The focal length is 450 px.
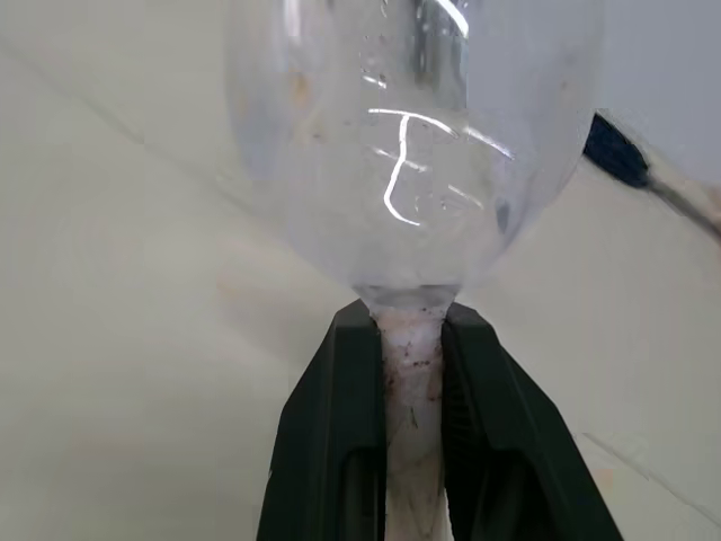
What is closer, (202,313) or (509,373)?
(509,373)

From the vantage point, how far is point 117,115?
0.19 m

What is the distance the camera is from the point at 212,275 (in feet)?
0.55

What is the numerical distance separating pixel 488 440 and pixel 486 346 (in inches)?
0.63

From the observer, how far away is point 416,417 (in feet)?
0.24

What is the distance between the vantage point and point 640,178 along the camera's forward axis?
0.47 metres

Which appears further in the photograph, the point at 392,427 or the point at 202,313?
the point at 202,313

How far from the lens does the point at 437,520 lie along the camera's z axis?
0.08 meters

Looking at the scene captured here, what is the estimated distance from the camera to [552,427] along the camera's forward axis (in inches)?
2.48

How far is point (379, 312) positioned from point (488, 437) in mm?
28

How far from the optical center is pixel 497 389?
6.5 cm

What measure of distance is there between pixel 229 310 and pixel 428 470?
10.8 centimetres

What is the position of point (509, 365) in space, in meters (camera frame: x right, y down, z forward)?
(0.023, 0.015, 0.069)

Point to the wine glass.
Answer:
(411, 148)

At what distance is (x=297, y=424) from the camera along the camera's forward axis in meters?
0.06

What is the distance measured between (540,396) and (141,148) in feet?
0.61

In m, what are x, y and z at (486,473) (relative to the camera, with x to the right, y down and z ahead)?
(0.017, 0.028, 0.061)
